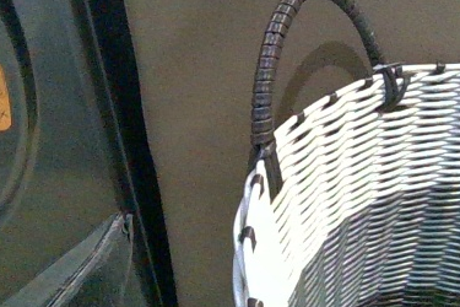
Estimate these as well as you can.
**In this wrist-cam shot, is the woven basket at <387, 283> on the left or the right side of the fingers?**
Right

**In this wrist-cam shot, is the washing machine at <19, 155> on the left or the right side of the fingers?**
Left

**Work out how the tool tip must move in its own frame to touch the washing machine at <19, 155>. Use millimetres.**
238 mm to the left, 177 mm down, 272 mm forward

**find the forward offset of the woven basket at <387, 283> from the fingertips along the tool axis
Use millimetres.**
~263 mm

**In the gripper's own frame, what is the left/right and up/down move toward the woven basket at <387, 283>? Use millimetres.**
99 mm to the right, 326 mm down

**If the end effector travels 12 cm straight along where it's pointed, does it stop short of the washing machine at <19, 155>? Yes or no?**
Yes

